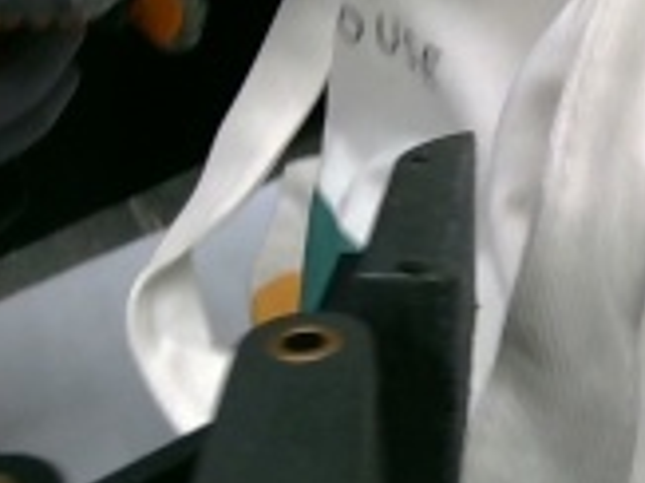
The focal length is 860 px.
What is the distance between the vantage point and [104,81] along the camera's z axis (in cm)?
136.8

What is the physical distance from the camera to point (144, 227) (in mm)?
1464

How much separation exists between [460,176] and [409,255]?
19 millimetres

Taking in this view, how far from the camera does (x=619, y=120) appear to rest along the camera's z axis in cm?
10.2

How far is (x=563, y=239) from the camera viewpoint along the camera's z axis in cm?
10.1

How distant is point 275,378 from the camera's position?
0.223 ft

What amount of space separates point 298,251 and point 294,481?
341 mm

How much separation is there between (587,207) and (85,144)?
54.45 inches

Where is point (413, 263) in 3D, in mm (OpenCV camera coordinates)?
(8, 2, 76)

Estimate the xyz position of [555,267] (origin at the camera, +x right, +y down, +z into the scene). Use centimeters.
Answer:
(2.8, 0.3, 10.2)

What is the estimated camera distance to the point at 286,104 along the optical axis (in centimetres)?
27.9

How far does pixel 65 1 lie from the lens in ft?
0.818

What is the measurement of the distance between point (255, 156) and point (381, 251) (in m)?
0.209

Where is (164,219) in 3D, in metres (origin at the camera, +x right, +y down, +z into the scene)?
(-0.242, -0.039, 1.460)

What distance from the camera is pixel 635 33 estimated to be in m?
0.105

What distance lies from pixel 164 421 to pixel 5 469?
0.996 ft

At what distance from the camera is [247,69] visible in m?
1.423

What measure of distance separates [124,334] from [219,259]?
0.053m
